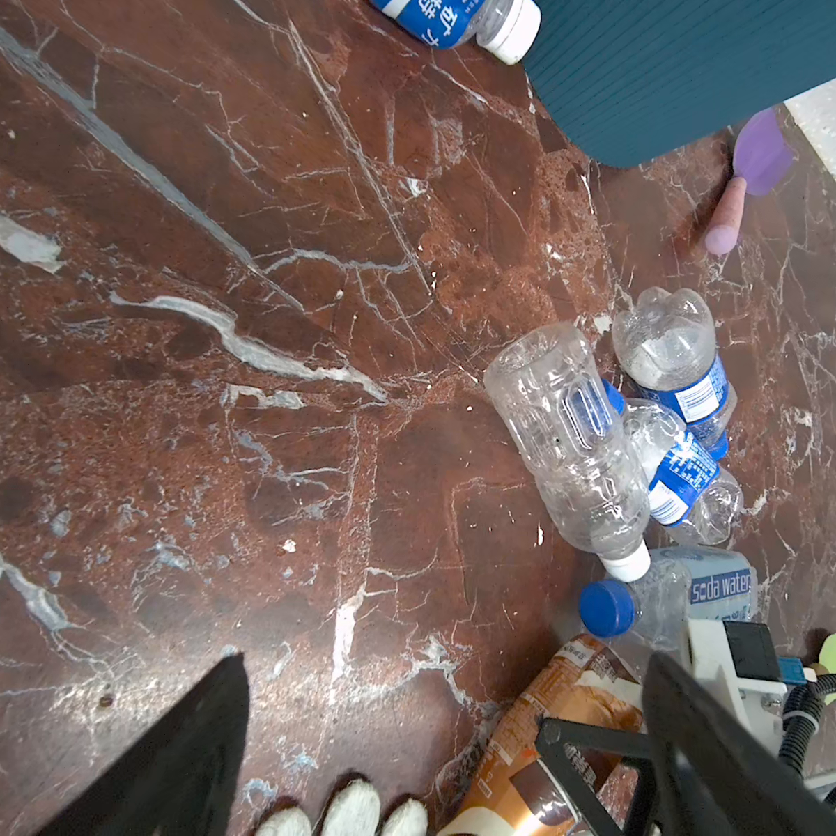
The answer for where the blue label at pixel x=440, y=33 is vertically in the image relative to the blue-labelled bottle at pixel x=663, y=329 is up.
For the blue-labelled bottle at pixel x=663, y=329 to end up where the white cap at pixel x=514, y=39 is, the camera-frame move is 0.104 metres to the left, 0.145 metres up and 0.043 metres back.
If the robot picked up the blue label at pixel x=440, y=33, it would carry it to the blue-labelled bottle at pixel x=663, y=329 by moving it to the right in the frame.
